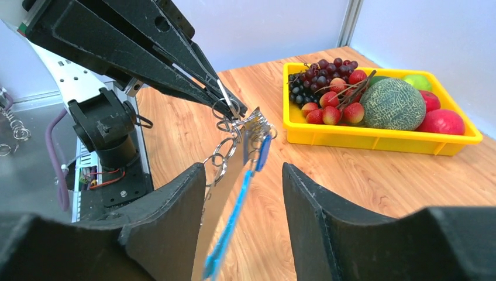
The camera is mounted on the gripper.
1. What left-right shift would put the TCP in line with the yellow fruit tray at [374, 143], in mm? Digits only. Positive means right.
+263
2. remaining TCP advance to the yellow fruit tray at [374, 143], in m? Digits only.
0.232
